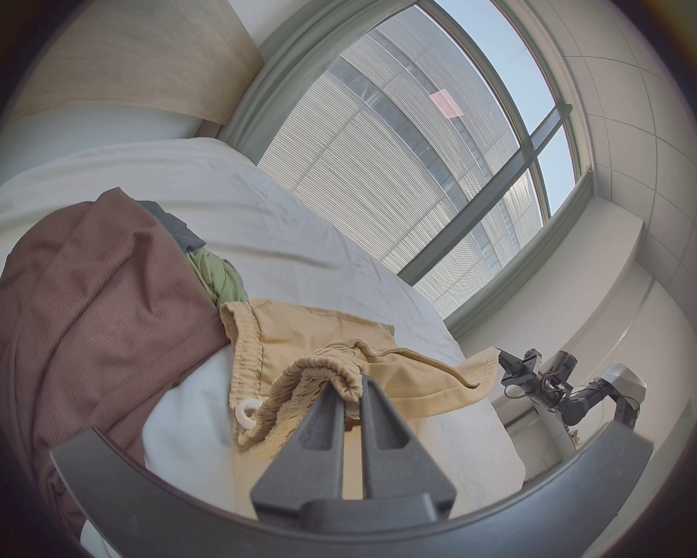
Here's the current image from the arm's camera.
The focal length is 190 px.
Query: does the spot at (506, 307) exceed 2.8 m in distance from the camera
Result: no
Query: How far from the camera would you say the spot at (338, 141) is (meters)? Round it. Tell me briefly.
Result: The spot at (338, 141) is at a depth of 0.94 m.
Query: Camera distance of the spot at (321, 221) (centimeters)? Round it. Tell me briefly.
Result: The distance between the lens and the spot at (321, 221) is 94 cm.
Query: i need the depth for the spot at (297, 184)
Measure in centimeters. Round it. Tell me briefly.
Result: Relative to the camera, the spot at (297, 184) sits at a depth of 105 cm.
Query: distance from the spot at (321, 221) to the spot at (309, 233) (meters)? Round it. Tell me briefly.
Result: The straight-line distance between the spot at (321, 221) and the spot at (309, 233) is 0.28 m.
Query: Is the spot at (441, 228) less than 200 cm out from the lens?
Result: yes
